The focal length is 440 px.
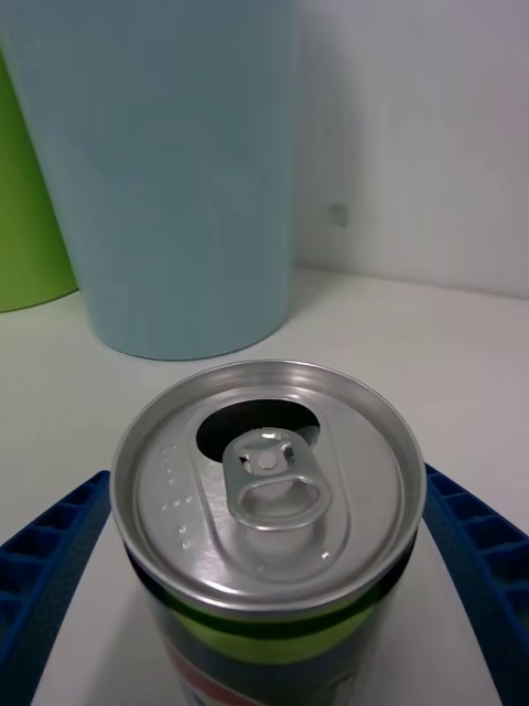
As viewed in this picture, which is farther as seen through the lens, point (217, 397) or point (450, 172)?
point (450, 172)

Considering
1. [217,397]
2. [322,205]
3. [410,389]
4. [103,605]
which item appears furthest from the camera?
[322,205]

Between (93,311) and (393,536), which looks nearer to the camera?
(393,536)

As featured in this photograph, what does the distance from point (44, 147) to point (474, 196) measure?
271 millimetres

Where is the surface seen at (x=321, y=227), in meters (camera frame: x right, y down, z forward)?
(0.050, -0.105, 0.353)

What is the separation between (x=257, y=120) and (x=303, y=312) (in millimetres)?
137

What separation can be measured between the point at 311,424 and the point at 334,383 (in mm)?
10

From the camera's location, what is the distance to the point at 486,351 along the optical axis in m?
0.267

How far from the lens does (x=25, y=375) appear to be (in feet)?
0.856

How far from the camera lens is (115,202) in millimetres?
214

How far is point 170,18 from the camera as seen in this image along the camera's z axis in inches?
6.67

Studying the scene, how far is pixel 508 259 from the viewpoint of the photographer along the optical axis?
1.026 feet

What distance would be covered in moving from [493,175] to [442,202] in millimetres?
35

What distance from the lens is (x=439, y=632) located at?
0.141 metres

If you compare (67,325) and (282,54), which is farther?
(67,325)

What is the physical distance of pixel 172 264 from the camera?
0.233 m

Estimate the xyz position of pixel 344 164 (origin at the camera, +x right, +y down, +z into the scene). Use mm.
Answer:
(63, -142, 320)

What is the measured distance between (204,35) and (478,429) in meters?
0.218

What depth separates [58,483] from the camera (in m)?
0.195

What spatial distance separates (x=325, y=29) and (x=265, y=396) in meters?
0.294

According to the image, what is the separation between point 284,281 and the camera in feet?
0.937

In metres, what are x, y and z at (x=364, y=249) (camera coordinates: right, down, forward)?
(0.084, -0.086, 0.349)

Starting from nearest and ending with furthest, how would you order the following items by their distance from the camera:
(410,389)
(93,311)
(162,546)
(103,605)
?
(162,546) → (103,605) → (410,389) → (93,311)
